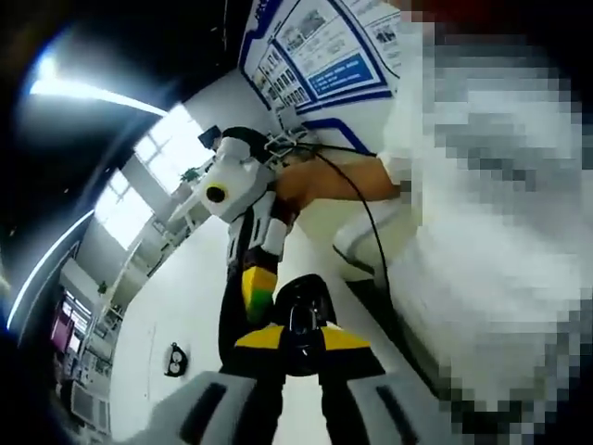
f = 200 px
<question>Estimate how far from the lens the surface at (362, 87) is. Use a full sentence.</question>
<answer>From where the picture was taken, the surface at (362, 87) is about 1.32 metres away.</answer>
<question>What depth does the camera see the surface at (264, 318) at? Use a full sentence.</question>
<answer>The camera is separated from the surface at (264, 318) by 0.16 metres.</answer>
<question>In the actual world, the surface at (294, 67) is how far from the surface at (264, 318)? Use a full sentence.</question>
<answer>The real-world distance between the surface at (294, 67) and the surface at (264, 318) is approximately 2.73 metres.</answer>
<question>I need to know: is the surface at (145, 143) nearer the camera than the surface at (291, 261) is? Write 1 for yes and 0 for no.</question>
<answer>0</answer>
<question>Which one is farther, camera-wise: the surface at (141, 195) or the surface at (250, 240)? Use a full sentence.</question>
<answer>Of the surface at (141, 195) and the surface at (250, 240), the one farther from the camera is the surface at (141, 195).</answer>
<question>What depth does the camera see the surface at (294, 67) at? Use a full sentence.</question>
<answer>The distance between the lens and the surface at (294, 67) is 1.78 metres.</answer>
